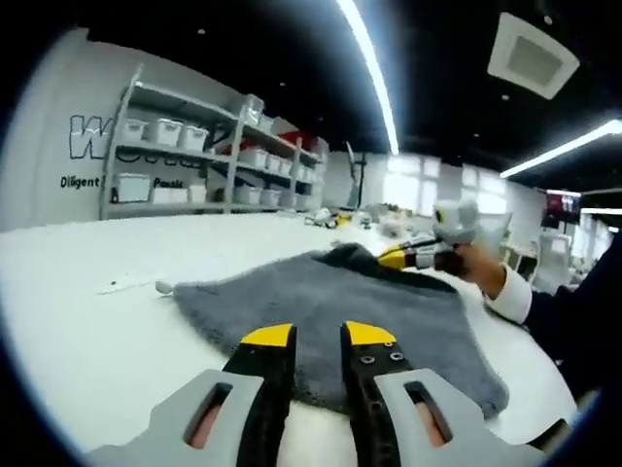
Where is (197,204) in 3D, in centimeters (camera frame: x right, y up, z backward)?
(-133.9, 32.0, -207.4)

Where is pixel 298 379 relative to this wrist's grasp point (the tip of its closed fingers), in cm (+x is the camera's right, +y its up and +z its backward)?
(-0.9, -5.7, 0.1)

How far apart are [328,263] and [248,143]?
131.48 inches

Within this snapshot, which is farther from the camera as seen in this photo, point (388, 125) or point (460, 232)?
point (388, 125)

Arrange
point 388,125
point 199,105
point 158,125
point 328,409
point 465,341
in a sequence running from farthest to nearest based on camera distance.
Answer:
1. point 388,125
2. point 199,105
3. point 158,125
4. point 465,341
5. point 328,409

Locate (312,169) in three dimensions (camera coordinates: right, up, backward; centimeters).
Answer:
(-5.6, 151.8, -481.2)

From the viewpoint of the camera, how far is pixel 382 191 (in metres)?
5.973

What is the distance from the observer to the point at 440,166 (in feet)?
17.289

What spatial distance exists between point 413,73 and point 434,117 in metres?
1.550

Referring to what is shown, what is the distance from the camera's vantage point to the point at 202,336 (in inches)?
6.06

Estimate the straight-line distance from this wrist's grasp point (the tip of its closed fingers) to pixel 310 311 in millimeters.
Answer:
106

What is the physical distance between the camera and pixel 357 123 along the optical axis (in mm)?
4319

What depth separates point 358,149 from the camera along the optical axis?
5816 millimetres

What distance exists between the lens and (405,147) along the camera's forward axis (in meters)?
5.386

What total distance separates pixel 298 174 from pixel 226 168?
159.9 cm

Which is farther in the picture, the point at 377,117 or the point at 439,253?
the point at 377,117

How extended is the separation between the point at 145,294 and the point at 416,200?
21.072 ft

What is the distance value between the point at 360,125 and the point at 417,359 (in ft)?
16.915

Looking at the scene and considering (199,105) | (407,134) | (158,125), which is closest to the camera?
(158,125)

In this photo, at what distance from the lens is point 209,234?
0.547 metres

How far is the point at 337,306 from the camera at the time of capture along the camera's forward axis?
24.2 centimetres

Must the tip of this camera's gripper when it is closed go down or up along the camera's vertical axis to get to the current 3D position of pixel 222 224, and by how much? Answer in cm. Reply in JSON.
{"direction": "up", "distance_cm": 8.4}

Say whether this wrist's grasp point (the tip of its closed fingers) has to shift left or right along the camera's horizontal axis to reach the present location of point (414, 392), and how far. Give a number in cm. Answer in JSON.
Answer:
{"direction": "right", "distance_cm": 3.9}

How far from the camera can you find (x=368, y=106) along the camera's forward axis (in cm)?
344.1

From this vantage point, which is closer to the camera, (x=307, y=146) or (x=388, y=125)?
(x=388, y=125)

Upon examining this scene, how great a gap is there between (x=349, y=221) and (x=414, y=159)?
5468 mm

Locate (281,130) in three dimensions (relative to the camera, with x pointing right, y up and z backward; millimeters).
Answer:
(-715, 2179, -3992)
